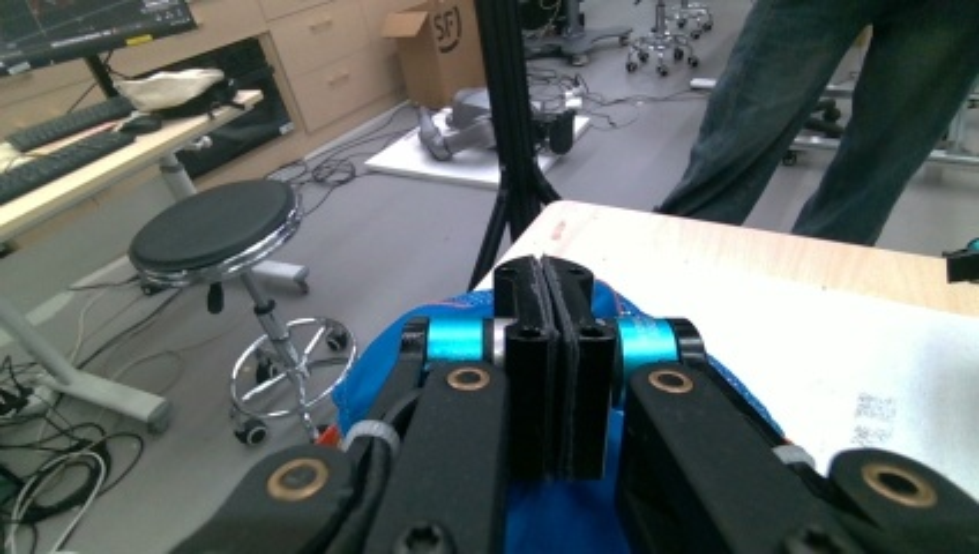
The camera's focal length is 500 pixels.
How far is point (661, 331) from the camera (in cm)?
9.1
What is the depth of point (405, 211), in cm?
201.0
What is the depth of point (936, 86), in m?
0.93
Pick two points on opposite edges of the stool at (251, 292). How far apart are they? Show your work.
True span ≈ 57.7 cm
Opposite edges: (194, 195), (317, 401)
Apparent span = √((317 − 194)² + (401 − 195)²) = 240 px
